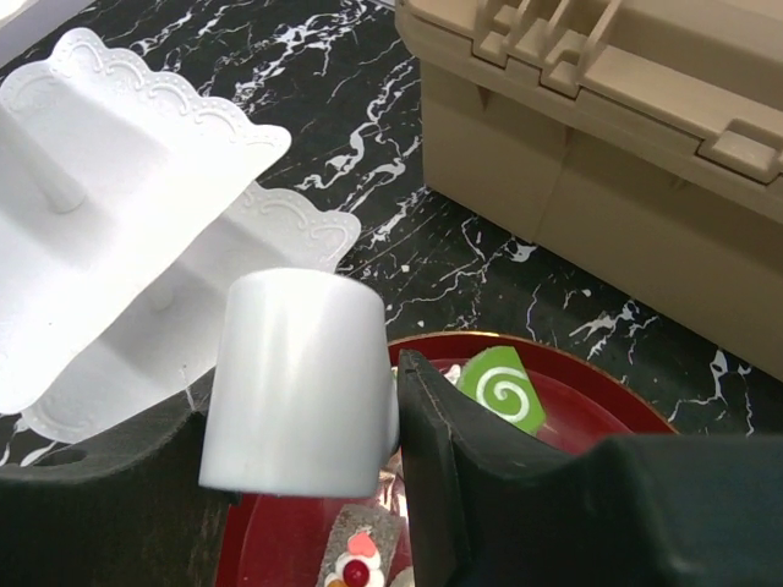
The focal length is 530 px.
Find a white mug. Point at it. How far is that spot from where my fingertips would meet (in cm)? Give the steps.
Where the fingertips would meet: at (324, 361), depth ~ 14.9 cm
White mug: at (302, 416), depth ~ 9.7 cm
Ahead = object depth - fingertip depth = 9.7 - 14.9 = -5.2 cm
Right of the fingertips ~ -0.1 cm
Down from the fingertips ~ 0.4 cm
Straight-line distance = sqrt(ahead**2 + right**2 + down**2) = sqrt((-5.2)**2 + (-0.1)**2 + 0.4**2) = 5.2 cm
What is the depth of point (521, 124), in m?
0.314
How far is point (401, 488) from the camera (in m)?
0.313
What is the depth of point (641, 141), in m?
0.248
